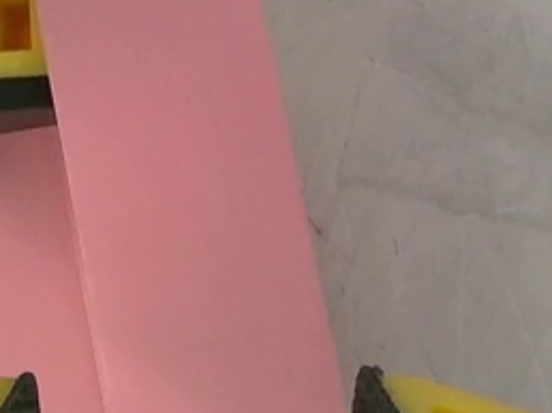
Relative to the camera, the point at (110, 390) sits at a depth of 14.4 cm.
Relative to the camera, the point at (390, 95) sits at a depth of 27.1 cm.
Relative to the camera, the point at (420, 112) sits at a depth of 26.9 cm.
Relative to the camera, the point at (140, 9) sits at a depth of 14.3 cm.
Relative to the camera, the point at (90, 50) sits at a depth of 14.2 cm.
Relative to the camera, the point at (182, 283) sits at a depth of 14.6 cm.
